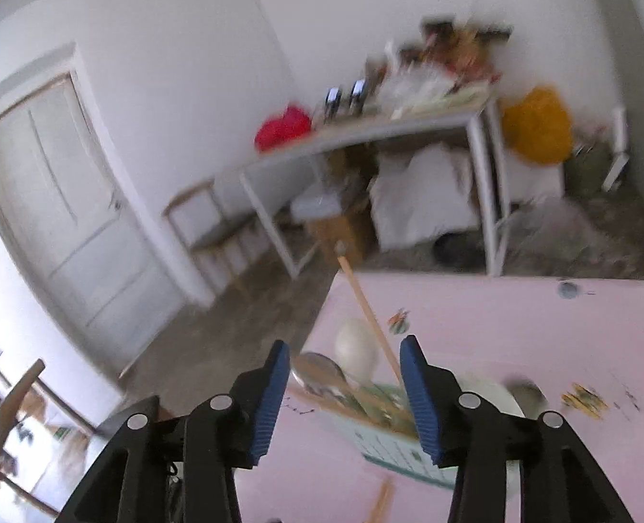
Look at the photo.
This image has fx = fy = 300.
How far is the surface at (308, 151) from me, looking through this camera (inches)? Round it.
Roughly 42 in.
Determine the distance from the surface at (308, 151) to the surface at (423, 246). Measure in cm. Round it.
78 cm or so.
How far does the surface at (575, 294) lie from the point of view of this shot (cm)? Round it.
Depth: 33 cm.
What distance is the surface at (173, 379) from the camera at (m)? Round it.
Around 1.34 m.
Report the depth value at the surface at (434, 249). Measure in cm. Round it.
The camera is 140 cm from the surface at (434, 249).
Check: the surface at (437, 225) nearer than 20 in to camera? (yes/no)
No.
